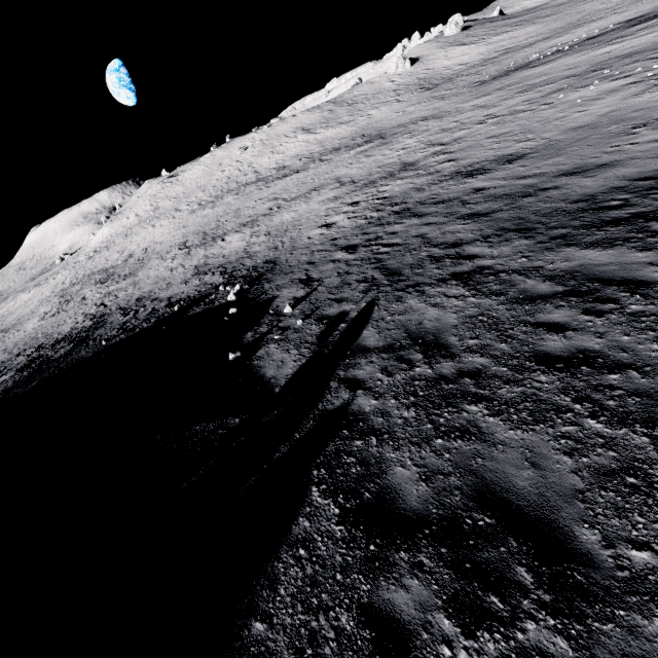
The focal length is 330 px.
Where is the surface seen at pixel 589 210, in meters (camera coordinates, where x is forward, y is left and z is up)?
(9.74, -7.72, 3.52)

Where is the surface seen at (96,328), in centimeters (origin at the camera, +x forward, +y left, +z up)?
(2109, 1493, 3)

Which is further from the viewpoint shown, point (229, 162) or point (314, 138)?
point (229, 162)

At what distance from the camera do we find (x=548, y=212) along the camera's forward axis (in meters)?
10.6

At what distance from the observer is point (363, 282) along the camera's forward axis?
11.1 m

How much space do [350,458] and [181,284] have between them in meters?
20.1

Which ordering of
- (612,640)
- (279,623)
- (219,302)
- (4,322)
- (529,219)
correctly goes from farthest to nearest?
(4,322) > (219,302) > (529,219) > (279,623) > (612,640)

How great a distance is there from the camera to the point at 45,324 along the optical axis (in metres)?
32.8

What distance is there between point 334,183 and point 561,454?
2735cm

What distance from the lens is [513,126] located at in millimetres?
20391

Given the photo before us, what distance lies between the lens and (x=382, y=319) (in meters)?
8.77

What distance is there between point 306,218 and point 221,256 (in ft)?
22.8

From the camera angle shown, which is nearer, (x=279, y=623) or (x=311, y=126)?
(x=279, y=623)

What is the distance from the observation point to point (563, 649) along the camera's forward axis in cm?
294

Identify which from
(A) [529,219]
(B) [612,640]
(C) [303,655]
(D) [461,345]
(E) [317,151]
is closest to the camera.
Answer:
(B) [612,640]

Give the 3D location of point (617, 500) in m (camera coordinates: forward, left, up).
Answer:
(3.75, -3.29, -1.95)

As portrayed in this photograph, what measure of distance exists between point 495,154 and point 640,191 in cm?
988

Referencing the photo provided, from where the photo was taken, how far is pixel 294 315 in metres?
10.8

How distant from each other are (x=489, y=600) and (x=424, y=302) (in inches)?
255

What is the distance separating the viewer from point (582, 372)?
17.6 feet

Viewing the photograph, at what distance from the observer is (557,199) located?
36.2 feet

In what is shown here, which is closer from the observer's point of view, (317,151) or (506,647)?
(506,647)

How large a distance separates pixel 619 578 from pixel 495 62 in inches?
2415
